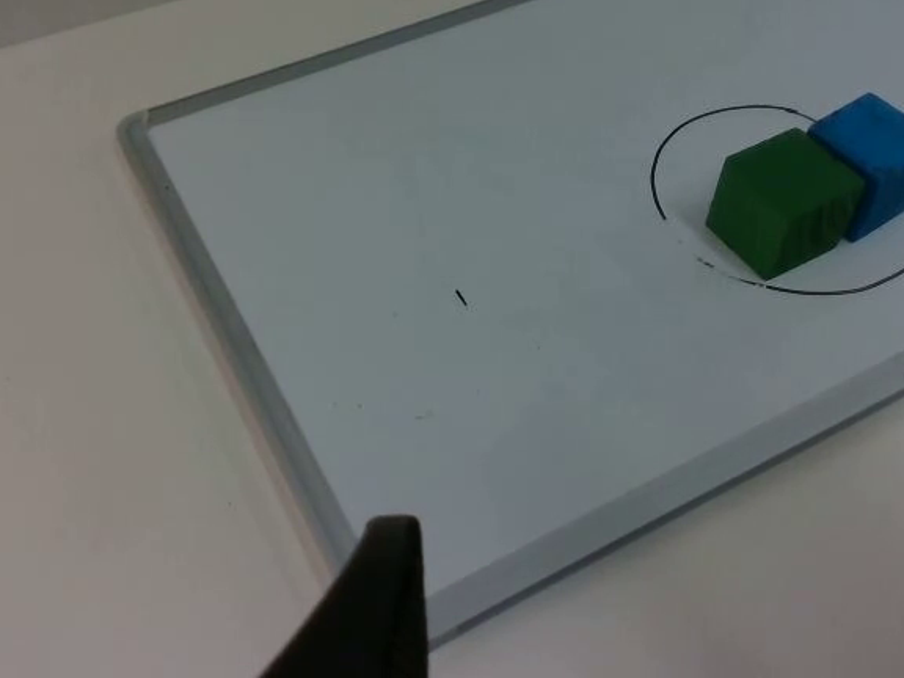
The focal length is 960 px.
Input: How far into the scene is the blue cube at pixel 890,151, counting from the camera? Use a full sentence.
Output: From the lens, the blue cube at pixel 890,151 is about 49 centimetres away.
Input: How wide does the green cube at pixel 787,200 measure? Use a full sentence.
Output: A grasp on the green cube at pixel 787,200 requires a jaw opening of about 7 centimetres.
